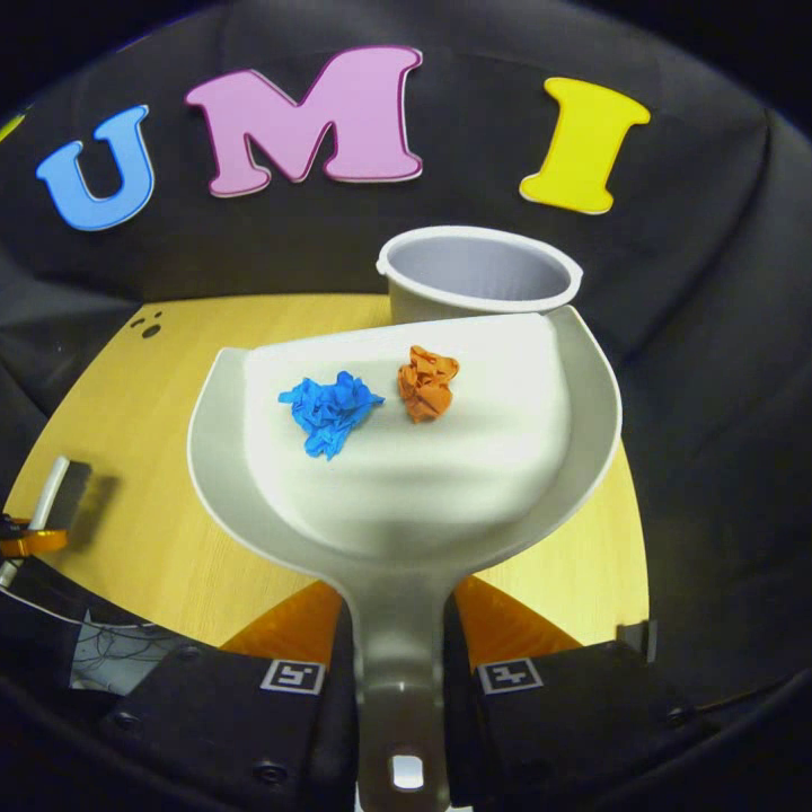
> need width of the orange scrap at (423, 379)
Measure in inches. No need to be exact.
1
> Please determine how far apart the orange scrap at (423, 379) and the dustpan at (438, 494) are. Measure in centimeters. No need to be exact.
6
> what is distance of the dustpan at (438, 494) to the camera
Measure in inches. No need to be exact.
6
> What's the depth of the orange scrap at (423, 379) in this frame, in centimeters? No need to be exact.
17
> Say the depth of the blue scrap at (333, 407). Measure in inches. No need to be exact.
7
